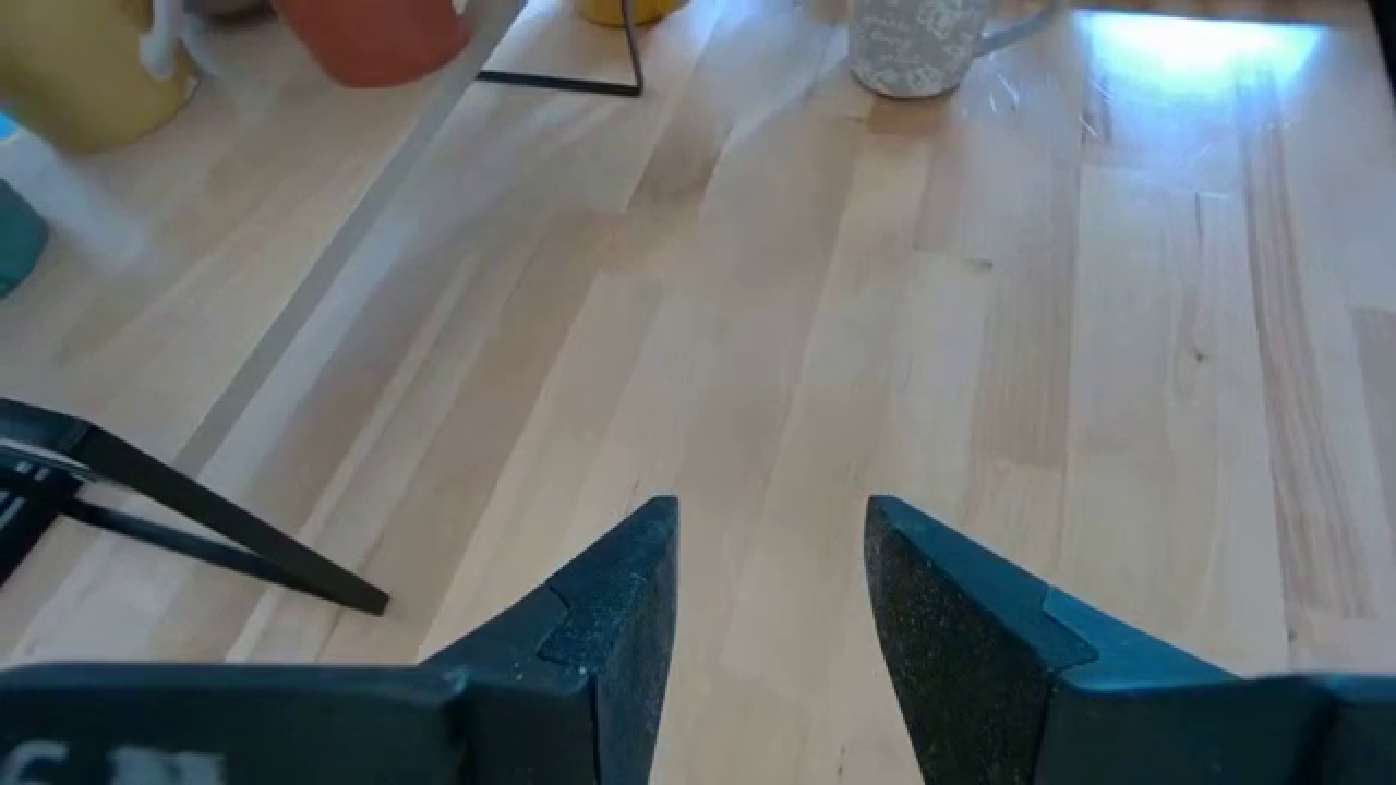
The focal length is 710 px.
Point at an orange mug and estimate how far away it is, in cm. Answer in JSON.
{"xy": [380, 42], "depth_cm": 30.9}
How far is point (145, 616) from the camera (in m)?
0.364
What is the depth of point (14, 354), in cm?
26.0
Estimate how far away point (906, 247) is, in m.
0.443
